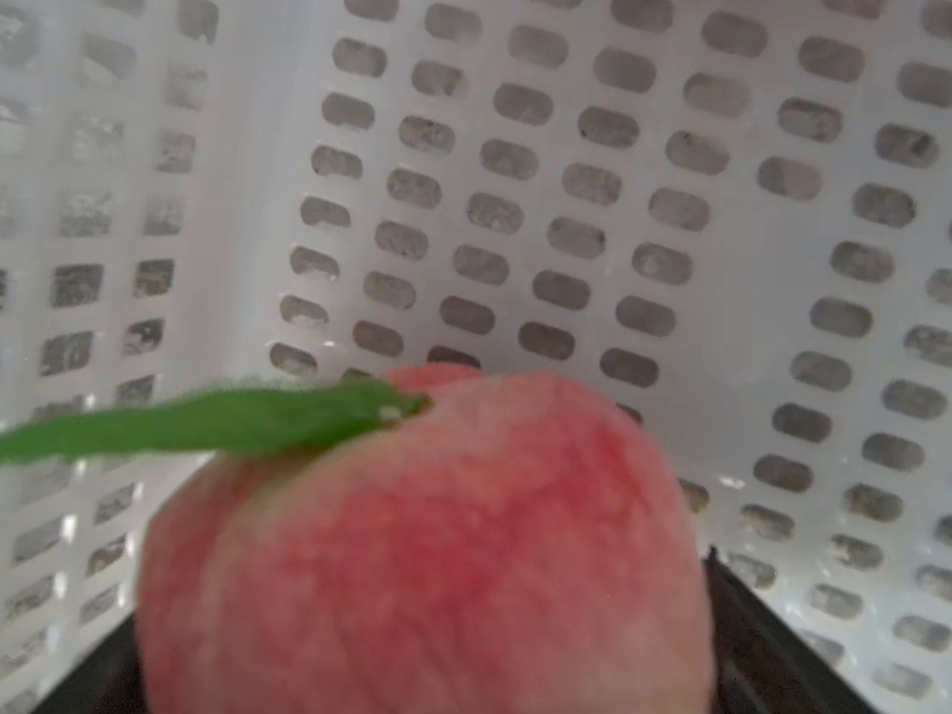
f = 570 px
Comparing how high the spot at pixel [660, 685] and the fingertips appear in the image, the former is lower.
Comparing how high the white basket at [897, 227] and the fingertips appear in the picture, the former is higher.
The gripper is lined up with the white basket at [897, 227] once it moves 7.8 cm right and 4.9 cm up.
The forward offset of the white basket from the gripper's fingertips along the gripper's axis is 3.2 cm.
